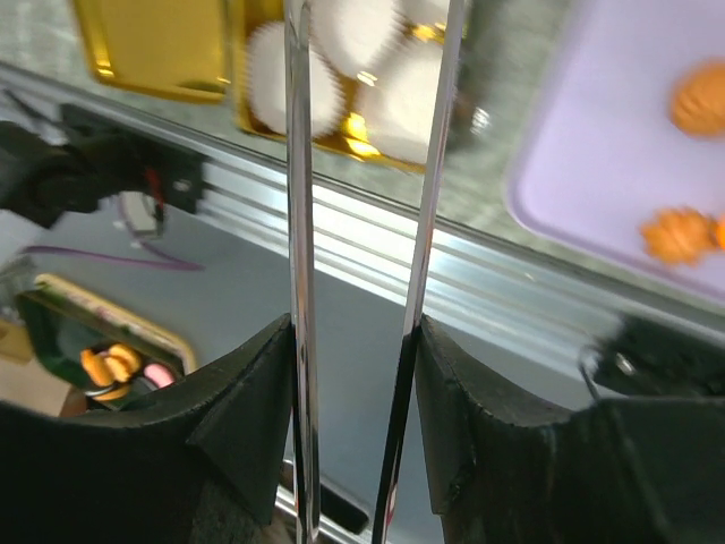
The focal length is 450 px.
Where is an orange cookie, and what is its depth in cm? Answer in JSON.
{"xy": [698, 99], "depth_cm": 25.3}
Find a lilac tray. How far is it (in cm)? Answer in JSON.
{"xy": [605, 159], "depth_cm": 29.7}
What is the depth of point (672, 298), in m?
0.32
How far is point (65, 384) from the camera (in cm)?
77.6
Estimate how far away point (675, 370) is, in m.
0.34
